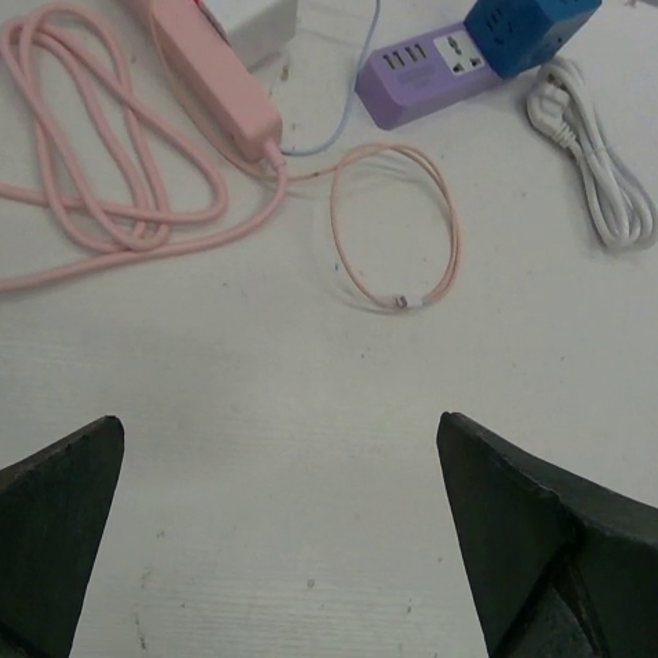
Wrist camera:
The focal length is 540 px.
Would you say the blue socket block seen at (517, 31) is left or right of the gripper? right
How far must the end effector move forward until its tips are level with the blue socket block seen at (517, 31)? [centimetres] 33.8
